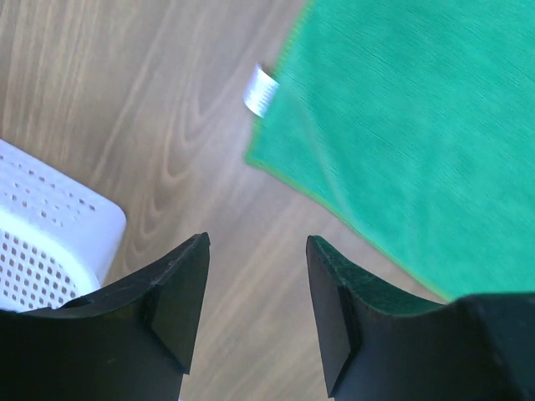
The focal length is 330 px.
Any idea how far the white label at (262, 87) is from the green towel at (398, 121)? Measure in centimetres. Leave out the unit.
9.4

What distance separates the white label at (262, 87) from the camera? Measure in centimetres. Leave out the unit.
22.1

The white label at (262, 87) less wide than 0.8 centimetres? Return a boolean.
false

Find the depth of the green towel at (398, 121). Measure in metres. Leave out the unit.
0.217

